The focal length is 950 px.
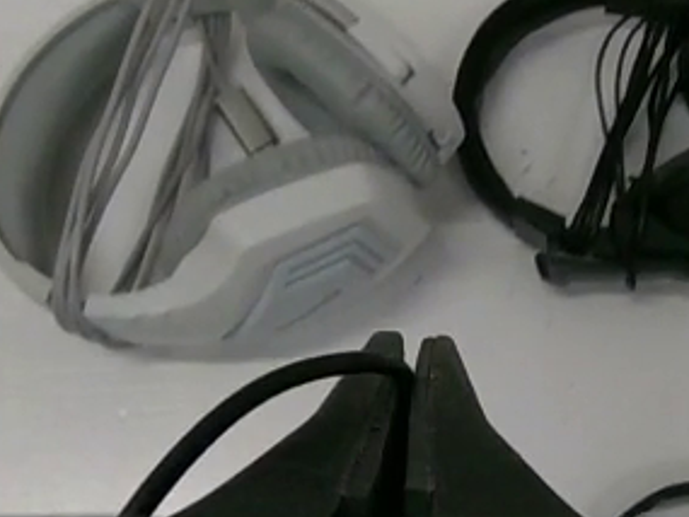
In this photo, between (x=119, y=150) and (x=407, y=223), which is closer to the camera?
(x=407, y=223)

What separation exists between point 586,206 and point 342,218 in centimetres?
12.4

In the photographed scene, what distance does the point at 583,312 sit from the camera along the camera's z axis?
0.46 metres

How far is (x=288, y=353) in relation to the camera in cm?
46.3

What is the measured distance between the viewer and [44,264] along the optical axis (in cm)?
43.8

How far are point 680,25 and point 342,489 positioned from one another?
433mm

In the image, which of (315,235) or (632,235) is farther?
(632,235)

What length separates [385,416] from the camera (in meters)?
0.11

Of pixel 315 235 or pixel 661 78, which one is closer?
pixel 315 235

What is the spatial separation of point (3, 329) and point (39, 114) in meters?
0.10

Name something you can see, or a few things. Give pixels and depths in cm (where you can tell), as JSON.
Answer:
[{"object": "thin black cable", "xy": [216, 426]}, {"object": "black headphones", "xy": [658, 146]}, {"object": "grey-white headphones", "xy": [223, 179], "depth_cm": 39.6}]

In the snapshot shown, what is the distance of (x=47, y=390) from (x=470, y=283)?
20.7 cm

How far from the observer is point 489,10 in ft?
1.71

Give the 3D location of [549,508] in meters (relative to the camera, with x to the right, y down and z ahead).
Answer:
(0.018, 0.022, 0.081)

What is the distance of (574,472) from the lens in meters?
0.43

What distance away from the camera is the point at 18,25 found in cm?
53.6

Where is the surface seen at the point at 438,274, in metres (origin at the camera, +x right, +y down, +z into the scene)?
(0.048, 0.008, 0.471)

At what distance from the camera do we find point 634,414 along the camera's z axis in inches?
17.32
